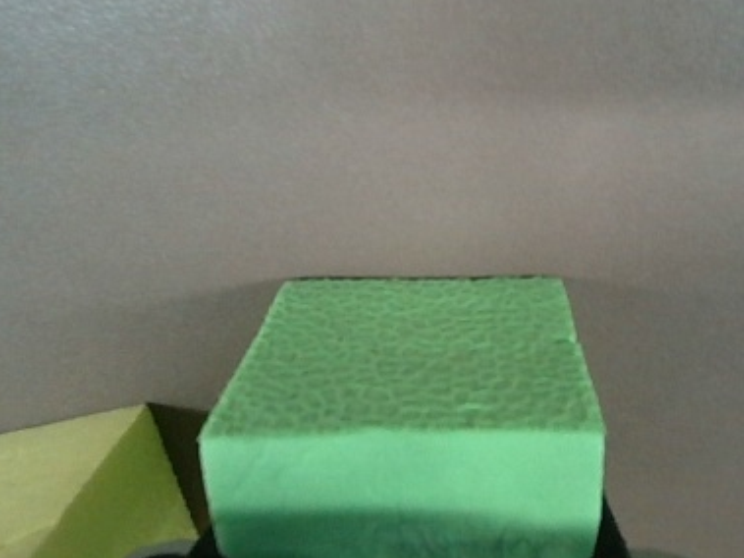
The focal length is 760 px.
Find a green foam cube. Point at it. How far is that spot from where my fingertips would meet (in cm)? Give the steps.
Where the fingertips would meet: pixel (423, 528), depth ≈ 16.4 cm
Green foam cube: pixel (401, 443), depth ≈ 11.1 cm
Ahead = object depth - fingertip depth = 11.1 - 16.4 = -5.3 cm
Right of the fingertips ≈ 0.0 cm
Down from the fingertips ≈ -3.3 cm
Total distance = √(ahead² + right² + down²) = √((-5.3)² + 0.0² + (-3.3)²) = 6.2 cm
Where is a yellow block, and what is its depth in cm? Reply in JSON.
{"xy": [61, 498], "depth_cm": 14.5}
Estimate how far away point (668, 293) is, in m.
0.169
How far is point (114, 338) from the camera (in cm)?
17.2
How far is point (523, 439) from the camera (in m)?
0.111
